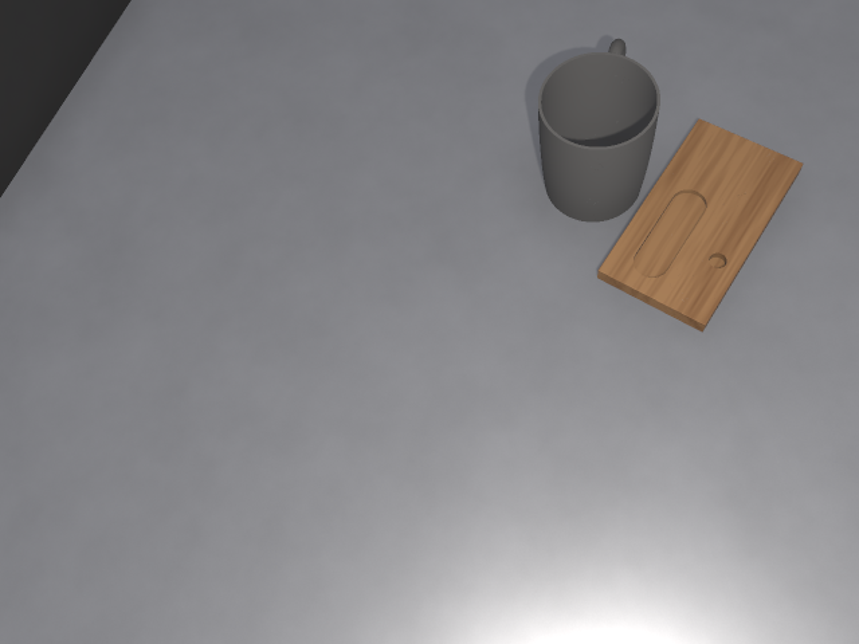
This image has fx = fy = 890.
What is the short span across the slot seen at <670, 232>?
25 millimeters.
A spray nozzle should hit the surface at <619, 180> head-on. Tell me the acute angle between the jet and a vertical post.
88°.
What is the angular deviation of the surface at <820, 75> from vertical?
90°.
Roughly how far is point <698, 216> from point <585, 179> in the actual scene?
99 millimeters.
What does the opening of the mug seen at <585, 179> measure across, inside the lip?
76 millimeters.
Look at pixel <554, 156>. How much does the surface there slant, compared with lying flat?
89°.
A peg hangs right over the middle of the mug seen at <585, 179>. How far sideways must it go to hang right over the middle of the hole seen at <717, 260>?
114 millimeters.
